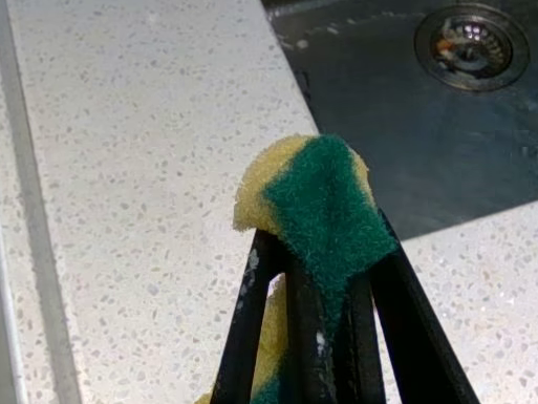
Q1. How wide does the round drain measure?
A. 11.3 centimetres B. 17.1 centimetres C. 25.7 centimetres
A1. A

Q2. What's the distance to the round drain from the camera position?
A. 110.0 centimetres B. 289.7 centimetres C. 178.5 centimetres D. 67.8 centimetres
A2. D

